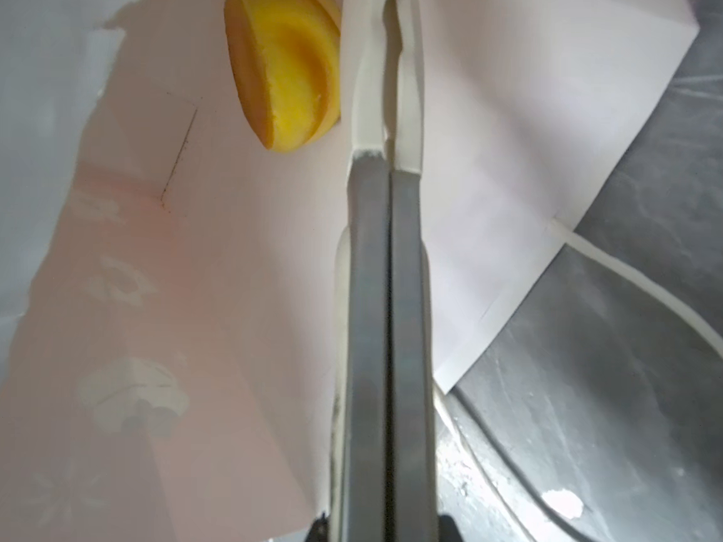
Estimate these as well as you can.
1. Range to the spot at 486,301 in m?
about 0.165 metres
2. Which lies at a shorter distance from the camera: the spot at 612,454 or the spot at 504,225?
the spot at 612,454
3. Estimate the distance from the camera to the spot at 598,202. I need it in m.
about 0.145 metres
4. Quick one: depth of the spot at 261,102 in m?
about 0.192 metres
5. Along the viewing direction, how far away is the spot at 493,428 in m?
about 0.159 metres
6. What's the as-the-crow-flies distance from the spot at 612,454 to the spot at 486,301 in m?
about 0.065 metres
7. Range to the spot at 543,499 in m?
about 0.146 metres
